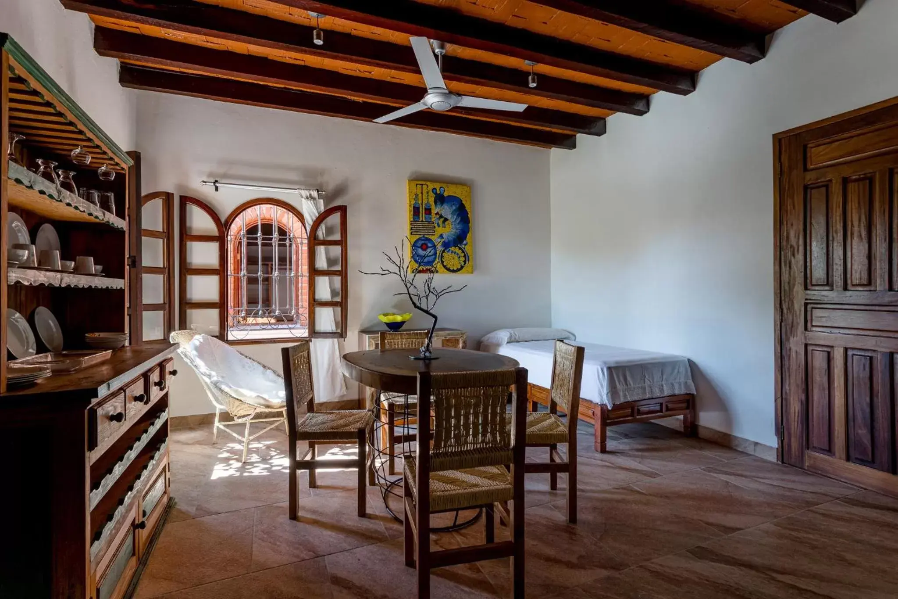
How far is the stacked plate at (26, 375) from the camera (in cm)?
146.8
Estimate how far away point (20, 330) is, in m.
1.93
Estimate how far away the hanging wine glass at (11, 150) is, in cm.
175.4
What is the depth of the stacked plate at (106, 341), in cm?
219.1
